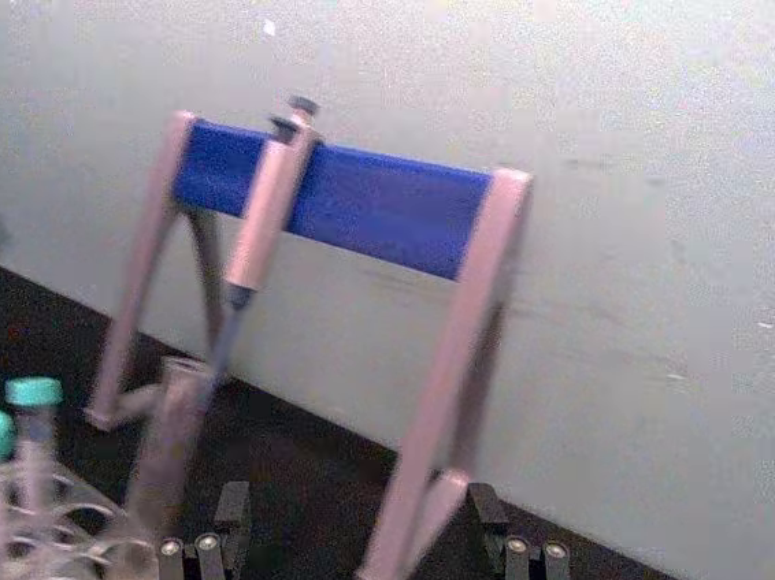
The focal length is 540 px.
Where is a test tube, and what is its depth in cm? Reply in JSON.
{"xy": [37, 396], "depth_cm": 28.0}
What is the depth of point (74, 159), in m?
0.69
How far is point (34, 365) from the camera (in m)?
0.56
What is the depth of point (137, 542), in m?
0.21
